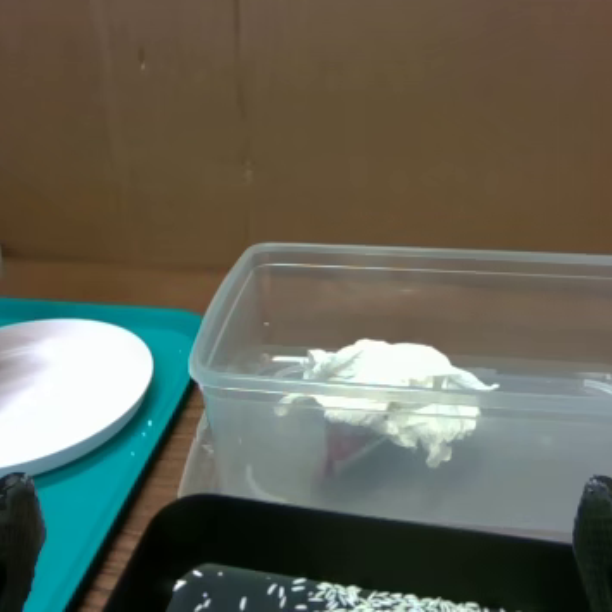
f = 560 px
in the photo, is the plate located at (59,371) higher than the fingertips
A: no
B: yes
B
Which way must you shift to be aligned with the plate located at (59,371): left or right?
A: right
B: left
B
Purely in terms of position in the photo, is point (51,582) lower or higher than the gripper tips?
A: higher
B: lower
B
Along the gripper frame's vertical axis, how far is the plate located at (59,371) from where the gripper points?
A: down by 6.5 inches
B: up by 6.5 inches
A
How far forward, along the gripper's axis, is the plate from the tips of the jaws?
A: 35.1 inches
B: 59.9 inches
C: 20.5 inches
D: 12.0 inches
D
